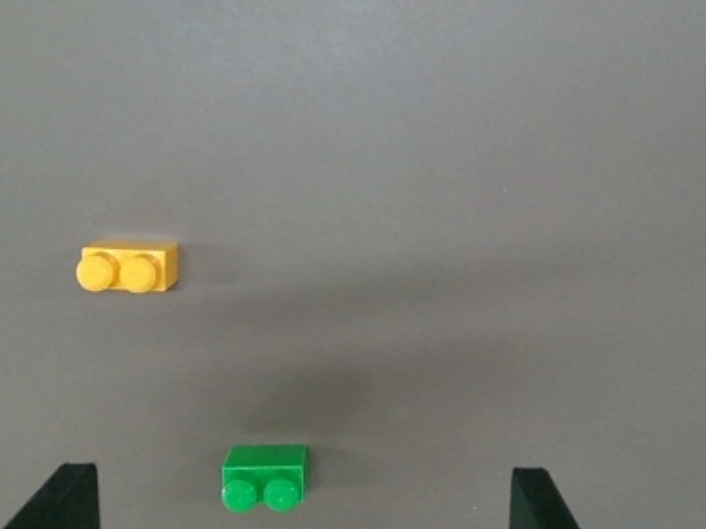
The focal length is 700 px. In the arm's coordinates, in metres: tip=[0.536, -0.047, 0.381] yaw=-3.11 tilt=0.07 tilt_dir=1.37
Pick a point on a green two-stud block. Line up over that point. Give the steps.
Green two-stud block: at (260, 473)
Going straight down, the gripper lands at: (347, 221)
Offset right in the picture ≈ -0.069 m
Offset up in the picture ≈ -0.188 m
Picture right, in the arm's axes = (cos(yaw), sin(yaw)) = (cos(-3.11), sin(-3.11)) = (-1.000, -0.032)
Picture up, in the arm's axes = (-sin(yaw), cos(yaw)) = (0.032, -1.000)
Move = offset right × picture right + offset up × picture up = -0.069 × (-1.000, -0.032) + (-0.188) × (0.032, -1.000) = (0.063, 0.190) m
New position = tip + move = (0.536, -0.047) + (0.063, 0.190) = (0.599, 0.143) m
Distance to move = √(0.063² + 0.190²) = 0.200 m
Lined up already (within 0.02 m)? 0.200 ≥ 0.02, so no
